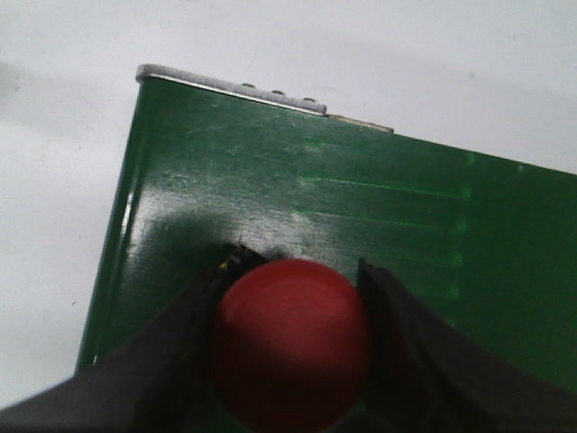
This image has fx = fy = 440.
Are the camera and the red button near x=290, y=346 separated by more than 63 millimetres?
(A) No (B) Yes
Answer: (B) Yes
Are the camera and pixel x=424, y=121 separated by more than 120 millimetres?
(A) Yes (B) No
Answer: (A) Yes
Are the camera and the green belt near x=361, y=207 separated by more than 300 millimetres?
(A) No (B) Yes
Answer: (A) No
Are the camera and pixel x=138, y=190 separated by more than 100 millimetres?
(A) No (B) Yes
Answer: (B) Yes
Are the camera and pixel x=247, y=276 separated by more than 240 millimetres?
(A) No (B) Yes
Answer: (A) No
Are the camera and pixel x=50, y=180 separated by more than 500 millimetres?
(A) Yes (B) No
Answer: (B) No
